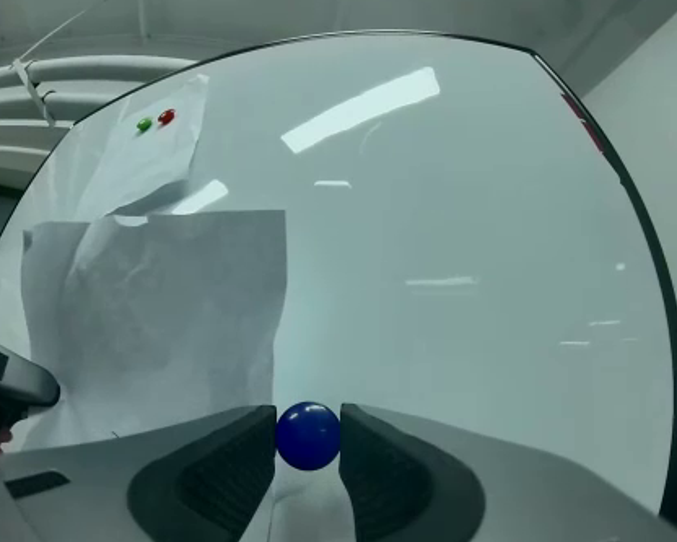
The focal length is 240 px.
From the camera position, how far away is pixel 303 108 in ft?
0.786

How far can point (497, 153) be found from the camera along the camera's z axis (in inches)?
7.35

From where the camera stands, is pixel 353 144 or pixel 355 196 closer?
pixel 355 196

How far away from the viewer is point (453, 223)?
0.160 meters

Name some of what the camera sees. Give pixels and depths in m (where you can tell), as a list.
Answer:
- round blue magnet (308,435): 0.093 m
- sheet (176,310)

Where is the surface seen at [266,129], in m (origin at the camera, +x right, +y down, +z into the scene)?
(-0.072, -0.148, 0.230)

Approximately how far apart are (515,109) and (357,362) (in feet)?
1.001

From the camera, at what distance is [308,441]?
92mm

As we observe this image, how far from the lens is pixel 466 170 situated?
0.181 metres

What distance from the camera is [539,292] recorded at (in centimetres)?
13.5

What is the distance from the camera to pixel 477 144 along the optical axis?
0.634ft

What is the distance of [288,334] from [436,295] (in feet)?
0.295

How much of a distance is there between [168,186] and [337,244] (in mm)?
185

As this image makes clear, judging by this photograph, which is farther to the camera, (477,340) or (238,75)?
(238,75)

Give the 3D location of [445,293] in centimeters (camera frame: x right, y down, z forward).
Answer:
(6.3, 1.3, 14.1)

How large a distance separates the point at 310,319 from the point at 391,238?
0.243 ft

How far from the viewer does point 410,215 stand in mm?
166
